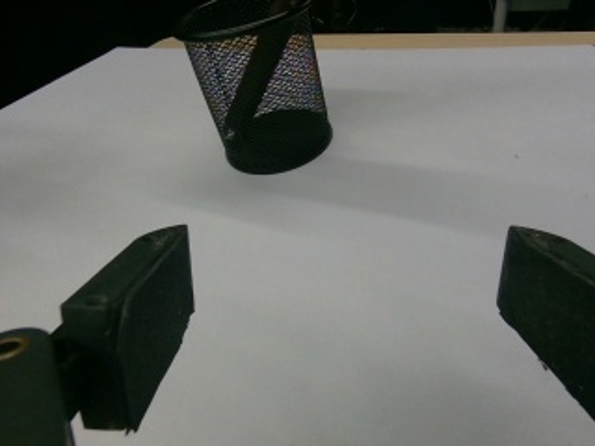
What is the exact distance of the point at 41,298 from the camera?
0.240 m

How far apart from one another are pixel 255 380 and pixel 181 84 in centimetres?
36.5

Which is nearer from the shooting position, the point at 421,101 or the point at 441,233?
the point at 441,233

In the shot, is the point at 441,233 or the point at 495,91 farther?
the point at 495,91

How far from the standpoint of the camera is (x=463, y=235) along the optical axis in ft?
0.679

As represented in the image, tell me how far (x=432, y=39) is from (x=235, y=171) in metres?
0.303

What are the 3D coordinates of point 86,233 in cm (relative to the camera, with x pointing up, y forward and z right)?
(-0.7, 27.9, -14.3)

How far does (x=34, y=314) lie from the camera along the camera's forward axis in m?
0.231

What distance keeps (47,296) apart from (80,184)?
0.386 feet

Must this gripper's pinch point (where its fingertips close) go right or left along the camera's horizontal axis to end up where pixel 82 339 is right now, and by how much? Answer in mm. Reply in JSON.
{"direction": "left", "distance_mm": 47}

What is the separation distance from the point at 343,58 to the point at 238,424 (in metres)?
0.357

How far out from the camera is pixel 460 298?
181 mm

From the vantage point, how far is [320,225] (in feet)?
0.772

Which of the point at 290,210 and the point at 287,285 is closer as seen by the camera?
the point at 287,285

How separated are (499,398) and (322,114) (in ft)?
0.670

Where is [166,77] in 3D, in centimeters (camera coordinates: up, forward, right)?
(17.0, 47.3, -15.2)

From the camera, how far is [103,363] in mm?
67

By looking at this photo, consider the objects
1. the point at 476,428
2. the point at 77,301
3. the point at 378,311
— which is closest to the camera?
the point at 77,301

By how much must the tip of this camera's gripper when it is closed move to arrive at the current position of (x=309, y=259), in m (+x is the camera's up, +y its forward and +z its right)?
(-0.013, 0.106, -0.006)

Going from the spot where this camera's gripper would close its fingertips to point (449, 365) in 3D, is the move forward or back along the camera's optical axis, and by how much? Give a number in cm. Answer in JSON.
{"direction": "forward", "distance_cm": 4.8}

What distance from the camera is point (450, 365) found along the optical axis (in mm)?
160

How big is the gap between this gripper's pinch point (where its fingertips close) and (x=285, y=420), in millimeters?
87

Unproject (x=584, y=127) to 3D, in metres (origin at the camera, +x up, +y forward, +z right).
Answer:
(0.061, 0.249, 0.183)

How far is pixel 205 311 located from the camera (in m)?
0.207

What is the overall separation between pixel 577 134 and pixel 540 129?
0.021 m

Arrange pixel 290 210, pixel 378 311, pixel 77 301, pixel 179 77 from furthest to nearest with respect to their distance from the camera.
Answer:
pixel 179 77 → pixel 290 210 → pixel 378 311 → pixel 77 301

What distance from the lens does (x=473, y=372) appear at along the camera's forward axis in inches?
6.15
